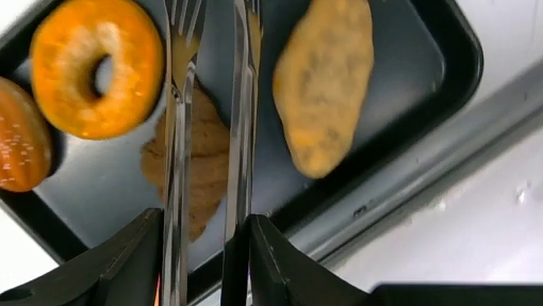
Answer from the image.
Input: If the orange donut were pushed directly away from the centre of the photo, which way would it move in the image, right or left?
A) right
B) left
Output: B
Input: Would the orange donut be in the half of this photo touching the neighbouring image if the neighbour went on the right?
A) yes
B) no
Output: B
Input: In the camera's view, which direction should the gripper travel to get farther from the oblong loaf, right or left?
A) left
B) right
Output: A
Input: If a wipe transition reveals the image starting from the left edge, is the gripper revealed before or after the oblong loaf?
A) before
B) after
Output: A
